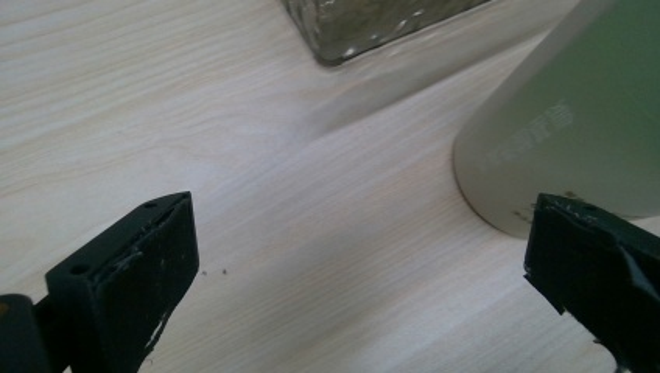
Q: which is deeper the bin @ (366, 24) or the bottle @ (578, 117)
A: The bin
Q: Estimate depth: pixel (503, 327).
A: 16.3 cm
Q: Can you measure the bin @ (366, 24) to the bottle @ (578, 117)?
A: 11.1 cm
Q: pixel (383, 299) further than 20 cm from cam
A: No
Q: what depth is pixel (450, 103) at
A: 19.7 cm
